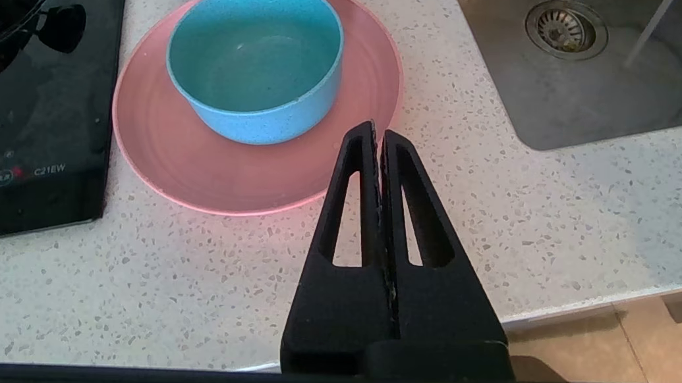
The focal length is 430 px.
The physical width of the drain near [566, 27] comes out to 4.1 in.
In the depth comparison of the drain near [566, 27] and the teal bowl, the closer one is the teal bowl.
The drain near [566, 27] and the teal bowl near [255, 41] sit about 18.4 in from each other.
